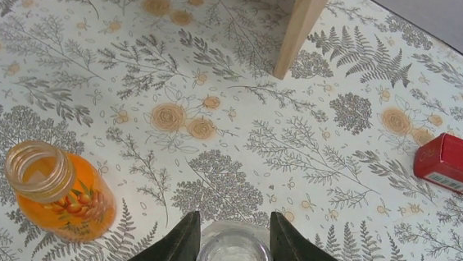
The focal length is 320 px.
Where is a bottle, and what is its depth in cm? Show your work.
Pixel: (64, 196)
Endpoints: (40, 227), (76, 155)
Apparent size = √((76 - 40)² + (227 - 155)²) = 80 px
True size ≈ 6.3 cm
Depth = focal length · true size / apparent size = 320 · 6.3 / 80 = 25.2 cm
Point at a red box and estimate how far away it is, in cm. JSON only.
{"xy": [452, 162], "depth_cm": 34.1}
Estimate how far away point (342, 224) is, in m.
0.350
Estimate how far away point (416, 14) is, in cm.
49.4
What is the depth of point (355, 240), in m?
0.344
